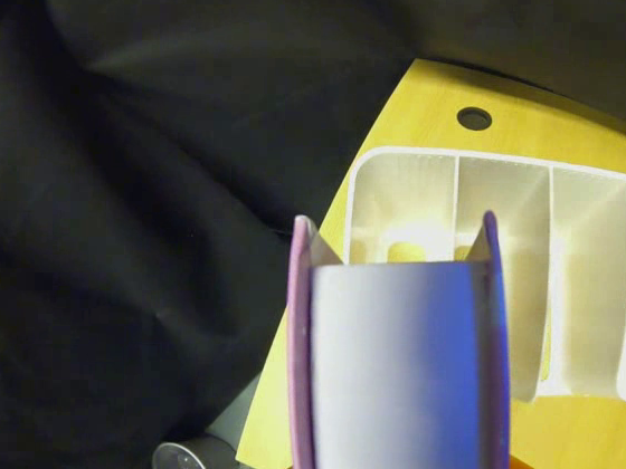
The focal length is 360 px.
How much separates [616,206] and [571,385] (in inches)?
9.98

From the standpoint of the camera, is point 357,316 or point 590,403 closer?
point 357,316

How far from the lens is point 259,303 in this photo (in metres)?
0.909

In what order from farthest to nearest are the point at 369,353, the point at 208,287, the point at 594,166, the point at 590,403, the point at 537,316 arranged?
the point at 208,287 → the point at 594,166 → the point at 590,403 → the point at 537,316 → the point at 369,353

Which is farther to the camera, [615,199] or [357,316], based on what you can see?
[615,199]

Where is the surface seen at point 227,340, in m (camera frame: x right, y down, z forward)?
(-0.235, 0.298, 0.884)

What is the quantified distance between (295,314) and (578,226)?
0.394 metres

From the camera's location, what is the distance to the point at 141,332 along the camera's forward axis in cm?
62.3

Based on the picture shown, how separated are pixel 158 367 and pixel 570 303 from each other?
806mm

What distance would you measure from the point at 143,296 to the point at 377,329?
610 millimetres

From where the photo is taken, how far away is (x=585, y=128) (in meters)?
0.459

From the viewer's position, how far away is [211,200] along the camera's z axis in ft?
2.056

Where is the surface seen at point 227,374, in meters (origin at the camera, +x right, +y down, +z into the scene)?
(-0.276, 0.451, 0.972)

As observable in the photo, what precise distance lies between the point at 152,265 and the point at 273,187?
0.314 metres

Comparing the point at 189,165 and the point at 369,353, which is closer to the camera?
the point at 369,353

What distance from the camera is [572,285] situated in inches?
13.81

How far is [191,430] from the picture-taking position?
0.985 m

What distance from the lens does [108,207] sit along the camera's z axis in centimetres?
45.2

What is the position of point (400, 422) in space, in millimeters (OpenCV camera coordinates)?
(19, 50, 71)

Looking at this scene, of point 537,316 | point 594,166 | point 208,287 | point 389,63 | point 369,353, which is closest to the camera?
point 369,353

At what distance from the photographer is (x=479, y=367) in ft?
0.236

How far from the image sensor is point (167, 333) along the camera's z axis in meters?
0.690

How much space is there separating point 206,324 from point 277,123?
1.680ft
